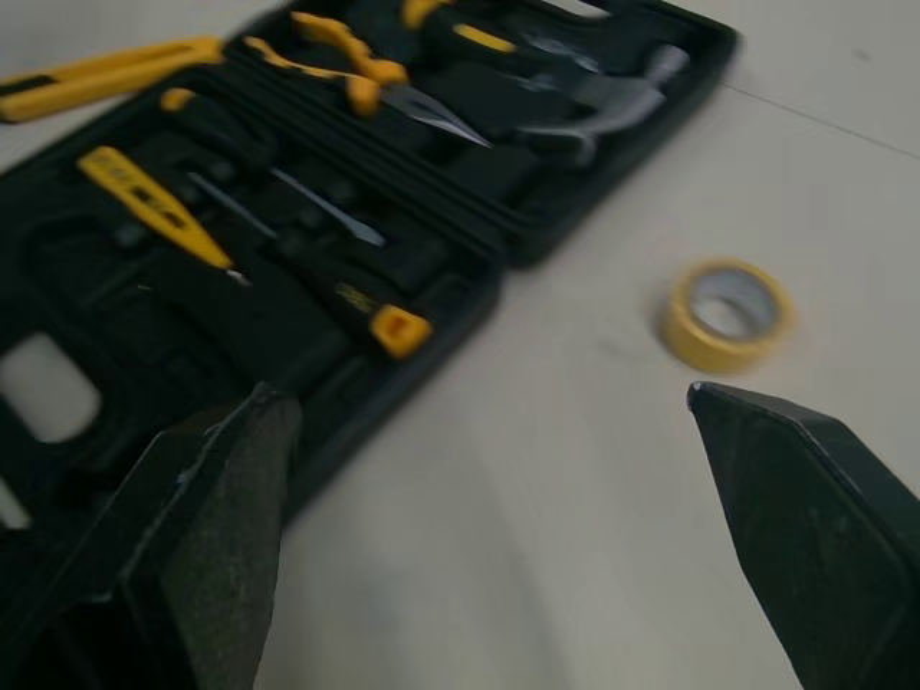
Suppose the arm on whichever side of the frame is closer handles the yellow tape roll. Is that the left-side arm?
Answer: No
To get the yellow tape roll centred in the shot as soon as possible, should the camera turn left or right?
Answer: Right
